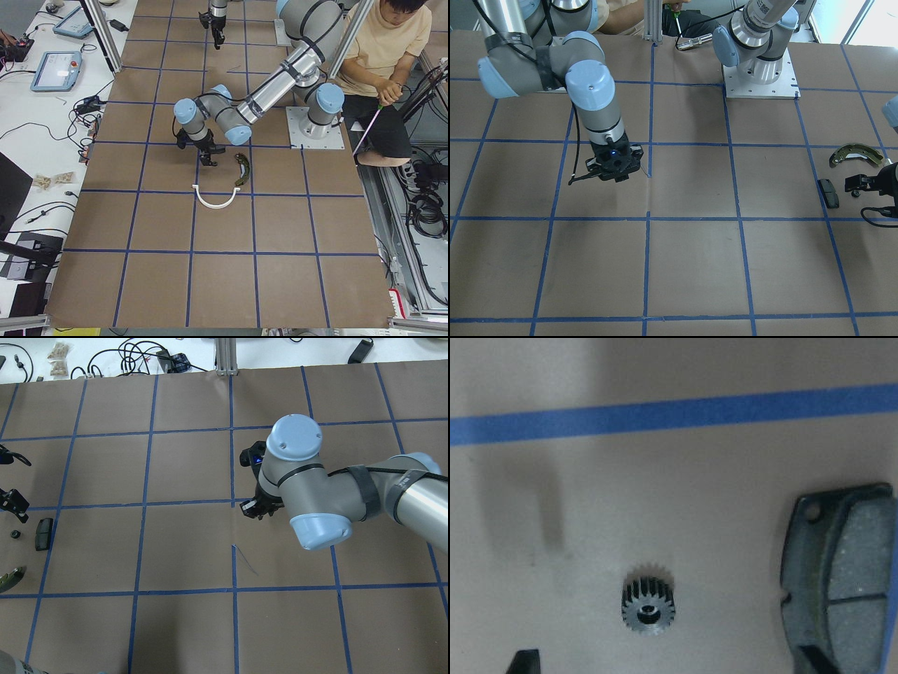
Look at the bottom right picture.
How much reach is still needed along the approach axis to get level with the gear @ (647, 602)? Round it. Say it as you would aloud. two centimetres
